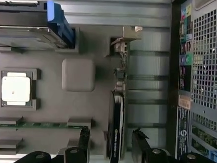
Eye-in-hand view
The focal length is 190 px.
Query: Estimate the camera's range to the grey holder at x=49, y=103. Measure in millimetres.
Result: Roughly 307 millimetres from the viewpoint.
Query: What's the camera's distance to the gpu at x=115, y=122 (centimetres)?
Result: Around 24 centimetres.
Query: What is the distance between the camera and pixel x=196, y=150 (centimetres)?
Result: That's 29 centimetres.
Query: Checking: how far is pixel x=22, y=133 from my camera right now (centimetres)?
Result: Depth: 31 centimetres.
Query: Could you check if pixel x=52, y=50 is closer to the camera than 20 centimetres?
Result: no
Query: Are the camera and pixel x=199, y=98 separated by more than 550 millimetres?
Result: no
